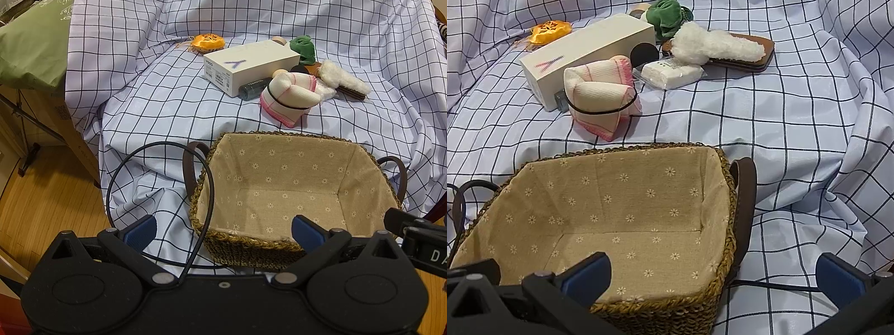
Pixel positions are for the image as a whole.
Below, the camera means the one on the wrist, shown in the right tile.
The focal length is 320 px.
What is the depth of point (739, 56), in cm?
36.2
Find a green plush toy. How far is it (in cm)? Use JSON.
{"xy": [667, 14], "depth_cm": 41.6}
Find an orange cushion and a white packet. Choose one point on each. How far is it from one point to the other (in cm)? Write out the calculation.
Orange cushion: pixel (548, 30), depth ≈ 45.1 cm
White packet: pixel (672, 74), depth ≈ 35.3 cm
Difference across the image ≈ 27.3 cm
Depth difference = 45.1 - 35.3 = 9.8 cm
Total distance = sqrt(difference across the image^2 + depth difference^2) = sqrt(27.3^2 + 9.8^2) = 29.0 cm
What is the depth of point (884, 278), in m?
0.08
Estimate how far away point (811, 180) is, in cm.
31.9
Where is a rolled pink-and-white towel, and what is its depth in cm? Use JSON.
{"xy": [601, 95], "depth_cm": 28.1}
